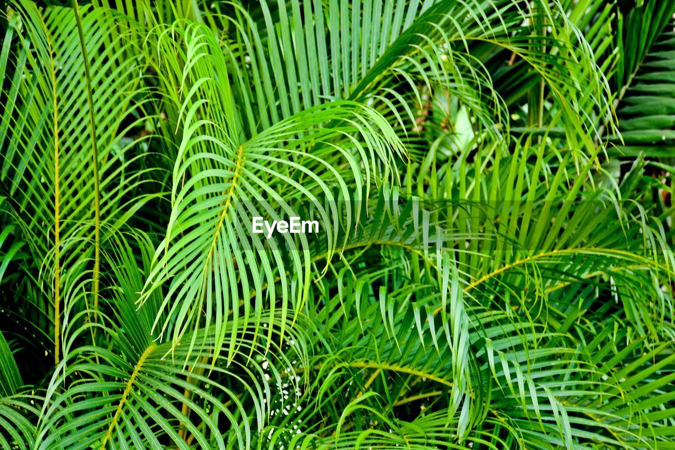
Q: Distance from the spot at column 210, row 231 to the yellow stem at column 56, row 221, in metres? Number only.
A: 0.990
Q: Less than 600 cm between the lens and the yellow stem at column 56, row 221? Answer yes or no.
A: Yes
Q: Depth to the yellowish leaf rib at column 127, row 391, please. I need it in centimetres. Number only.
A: 262.2
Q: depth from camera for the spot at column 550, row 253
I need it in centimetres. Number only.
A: 338.7
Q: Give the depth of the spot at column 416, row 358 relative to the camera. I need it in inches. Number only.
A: 122.4
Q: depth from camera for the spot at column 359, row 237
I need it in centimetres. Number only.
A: 330.0
